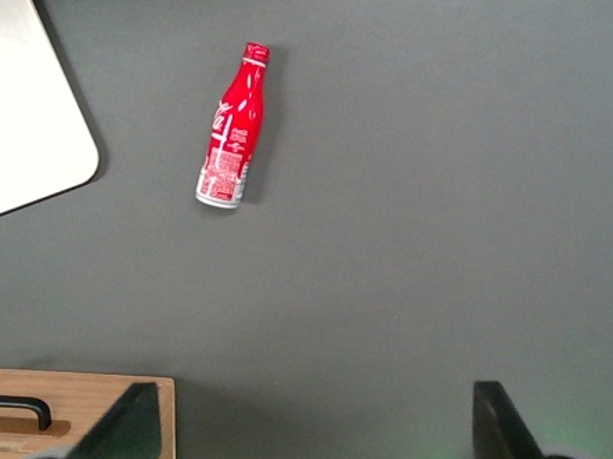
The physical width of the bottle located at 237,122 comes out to 52 millimetres.
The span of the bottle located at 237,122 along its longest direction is 186 millimetres.
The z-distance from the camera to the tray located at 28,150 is 629 millimetres.
